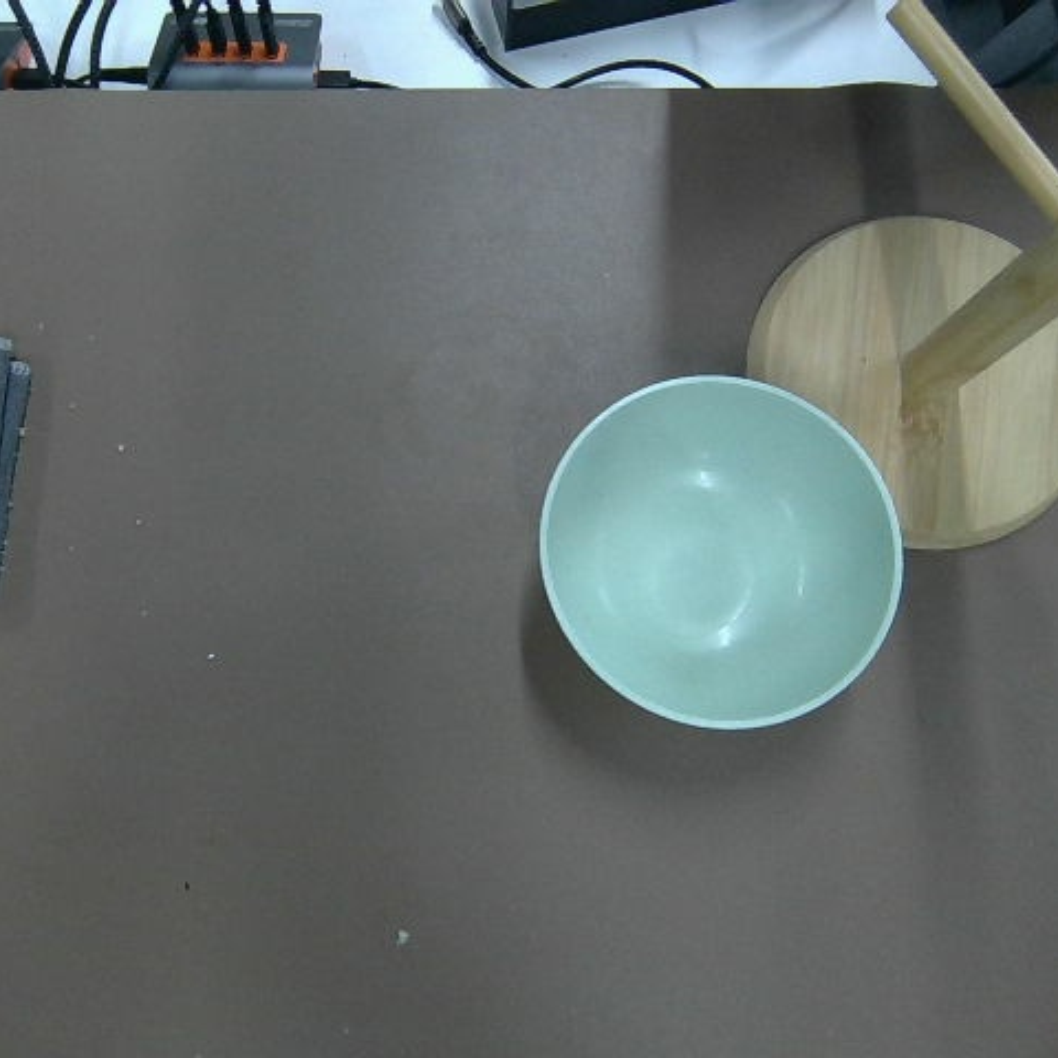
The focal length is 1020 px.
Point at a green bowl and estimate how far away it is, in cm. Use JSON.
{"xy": [721, 530], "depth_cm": 42.6}
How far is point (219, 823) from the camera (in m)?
0.416
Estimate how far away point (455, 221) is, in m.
0.472
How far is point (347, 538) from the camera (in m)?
0.440
